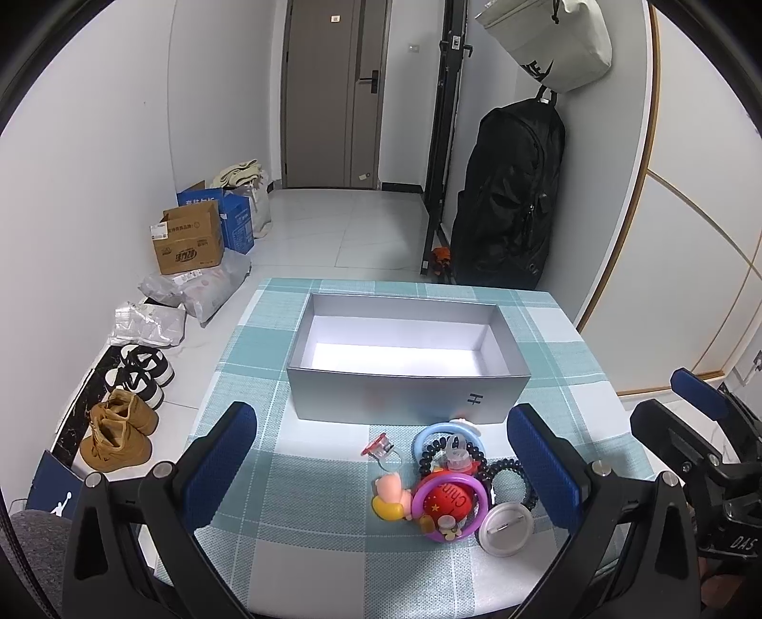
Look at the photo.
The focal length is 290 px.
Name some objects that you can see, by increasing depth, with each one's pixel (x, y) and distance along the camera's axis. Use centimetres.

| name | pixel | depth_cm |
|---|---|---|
| purple ring | [417, 511] | 16.1 |
| pink and yellow figurine | [392, 502] | 16.4 |
| red round ornament | [448, 498] | 17.2 |
| black bead bracelet | [529, 501] | 17.3 |
| black bead bracelet | [430, 451] | 19.7 |
| light blue ring | [450, 427] | 22.1 |
| gray rectangular box | [354, 359] | 28.9 |
| black backpack | [502, 228] | 50.2 |
| white bag | [148, 324] | 75.7 |
| brown cardboard box | [188, 237] | 87.8 |
| white bag | [201, 292] | 88.8 |
| white bag | [257, 196] | 133.1 |

